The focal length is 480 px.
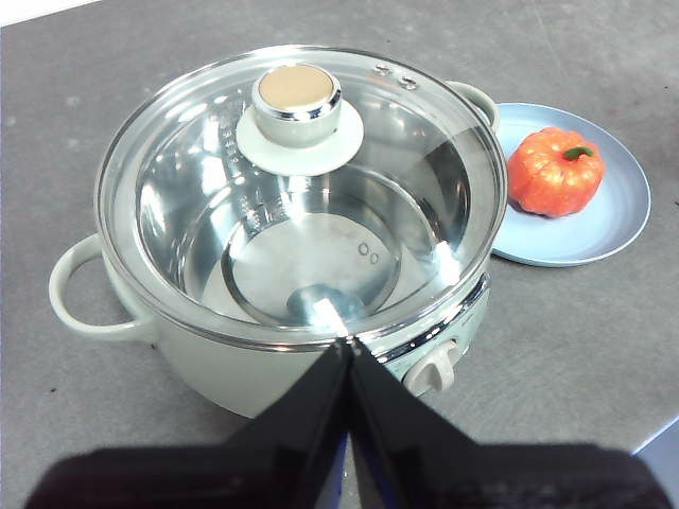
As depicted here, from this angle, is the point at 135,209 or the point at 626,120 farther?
the point at 626,120

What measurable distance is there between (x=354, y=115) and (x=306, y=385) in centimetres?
20.3

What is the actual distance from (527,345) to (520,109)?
0.258m

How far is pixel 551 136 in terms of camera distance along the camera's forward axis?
0.426 m

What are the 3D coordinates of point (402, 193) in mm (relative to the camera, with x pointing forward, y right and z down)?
(367, 42, -47)

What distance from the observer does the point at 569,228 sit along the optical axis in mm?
437

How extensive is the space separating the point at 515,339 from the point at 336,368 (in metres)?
0.305

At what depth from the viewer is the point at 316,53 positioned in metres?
0.352

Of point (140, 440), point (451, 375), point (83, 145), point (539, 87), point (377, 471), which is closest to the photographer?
point (377, 471)

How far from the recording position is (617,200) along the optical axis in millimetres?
452

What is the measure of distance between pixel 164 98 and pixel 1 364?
238 millimetres

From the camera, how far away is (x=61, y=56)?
58.8 centimetres

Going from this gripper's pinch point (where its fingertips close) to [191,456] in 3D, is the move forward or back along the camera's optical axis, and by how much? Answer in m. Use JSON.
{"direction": "back", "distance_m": 0.077}

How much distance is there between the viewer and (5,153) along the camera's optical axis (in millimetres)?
494

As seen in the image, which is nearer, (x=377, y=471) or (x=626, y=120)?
(x=377, y=471)

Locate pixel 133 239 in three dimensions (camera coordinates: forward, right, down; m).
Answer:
(0.270, -0.120, -0.009)

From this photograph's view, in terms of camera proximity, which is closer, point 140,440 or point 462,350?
point 462,350

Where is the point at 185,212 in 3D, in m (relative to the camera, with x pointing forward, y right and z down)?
(0.336, -0.113, -0.030)

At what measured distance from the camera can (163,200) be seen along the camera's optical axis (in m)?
0.318

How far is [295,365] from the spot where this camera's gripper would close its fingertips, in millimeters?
105

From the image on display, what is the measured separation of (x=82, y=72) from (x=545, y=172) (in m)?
0.527

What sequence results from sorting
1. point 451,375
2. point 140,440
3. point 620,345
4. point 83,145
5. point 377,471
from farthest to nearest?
point 83,145 → point 620,345 → point 140,440 → point 451,375 → point 377,471

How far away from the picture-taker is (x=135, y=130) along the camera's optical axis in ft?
1.024

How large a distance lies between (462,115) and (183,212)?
0.658 feet

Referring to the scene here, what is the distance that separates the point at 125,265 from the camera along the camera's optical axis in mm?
254

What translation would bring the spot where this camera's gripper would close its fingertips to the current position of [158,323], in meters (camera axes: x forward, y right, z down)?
(0.116, -0.097, 0.008)

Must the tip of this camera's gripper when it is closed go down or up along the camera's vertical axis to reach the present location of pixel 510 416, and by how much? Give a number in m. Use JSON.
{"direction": "down", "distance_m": 0.089}
